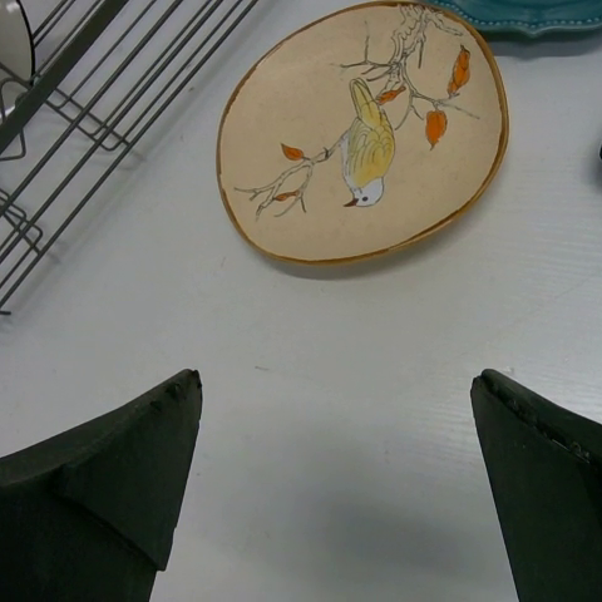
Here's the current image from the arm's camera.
**Question:** Out of the teal plate at (532, 18) and the dish rack at (117, 59), which is farther from where the gripper's fingertips are?
**Answer:** dish rack

**Question:** For the dish rack at (117, 59) to end up at the cream floral plate at (363, 134), does it shift right or left?
**Answer:** right

**Question:** When the teal plate at (532, 18) is moved to the cream floral plate at (363, 134), is the motion up or down in the image?
**Answer:** down

**Question:** Advancing 41cm: do the gripper fingertips stop short of the cream floral plate at (363, 134)?
**Answer:** no

